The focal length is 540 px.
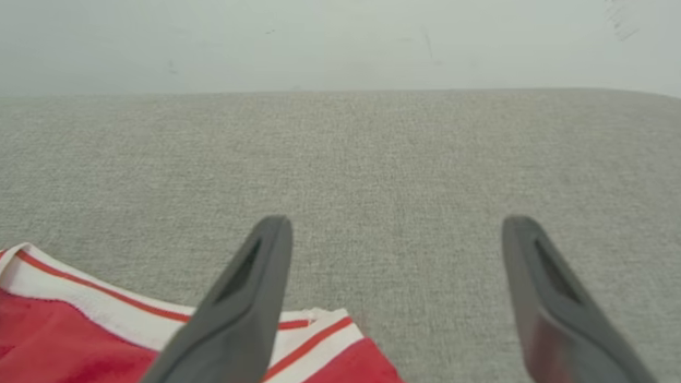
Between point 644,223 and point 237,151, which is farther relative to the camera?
point 237,151

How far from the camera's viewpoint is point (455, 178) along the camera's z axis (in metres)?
0.28

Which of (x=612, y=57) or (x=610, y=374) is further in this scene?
(x=612, y=57)

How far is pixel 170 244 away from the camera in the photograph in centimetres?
24.7

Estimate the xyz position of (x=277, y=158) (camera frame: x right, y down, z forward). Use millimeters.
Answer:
(-35, -18, 306)

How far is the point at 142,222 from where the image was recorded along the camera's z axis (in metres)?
0.26

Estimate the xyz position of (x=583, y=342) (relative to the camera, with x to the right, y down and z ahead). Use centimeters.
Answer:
(3.6, 2.2, 7.6)

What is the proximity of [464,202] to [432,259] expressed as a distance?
0.05 m

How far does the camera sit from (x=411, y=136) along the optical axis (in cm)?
32.6

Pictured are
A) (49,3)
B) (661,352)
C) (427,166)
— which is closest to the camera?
(661,352)

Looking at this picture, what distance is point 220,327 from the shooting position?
84 millimetres

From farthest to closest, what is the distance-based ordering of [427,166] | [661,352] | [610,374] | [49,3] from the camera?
[49,3] → [427,166] → [661,352] → [610,374]

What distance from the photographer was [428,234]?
24.6 cm

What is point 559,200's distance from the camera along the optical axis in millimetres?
266

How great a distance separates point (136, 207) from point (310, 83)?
0.35 m

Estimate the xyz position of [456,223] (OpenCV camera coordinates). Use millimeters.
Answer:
(56, 15, 252)

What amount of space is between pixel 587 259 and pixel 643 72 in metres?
0.43

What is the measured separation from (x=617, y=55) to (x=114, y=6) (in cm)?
52.1

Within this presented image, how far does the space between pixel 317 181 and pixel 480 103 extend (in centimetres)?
15.0

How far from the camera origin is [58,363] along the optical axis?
184mm

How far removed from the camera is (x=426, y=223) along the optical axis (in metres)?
0.25

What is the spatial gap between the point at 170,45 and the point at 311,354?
0.47m

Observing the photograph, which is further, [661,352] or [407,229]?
[407,229]
